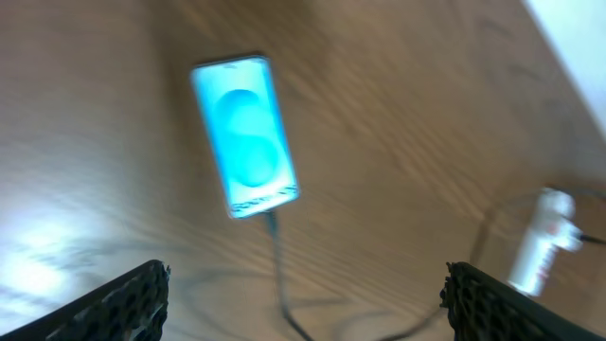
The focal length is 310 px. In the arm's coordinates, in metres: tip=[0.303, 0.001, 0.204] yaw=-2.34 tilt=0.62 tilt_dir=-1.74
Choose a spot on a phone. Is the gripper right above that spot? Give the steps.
Phone: at (232, 81)
Going straight down, the gripper lands at: (185, 182)
Gap right in the image: about 0.041 m
Gap up in the image: about 0.091 m
Image right, in the arm's axes = (cos(yaw), sin(yaw)) = (cos(-2.34), sin(-2.34)) = (-0.696, -0.718)
Image up, in the arm's axes = (-sin(yaw), cos(yaw)) = (0.718, -0.696)
Move = gap right * image right + gap up * image up = 0.041 * (-0.696, -0.718) + 0.091 * (0.718, -0.696) = (0.037, -0.093) m
New position = tip + move = (0.303, 0.001) + (0.037, -0.093) = (0.340, -0.092) m
Length of the move = sqrt(0.037^2 + (-0.093)^2) = 0.100 m
Lined up (within 0.02 m)? 0.100 >= 0.02, so no
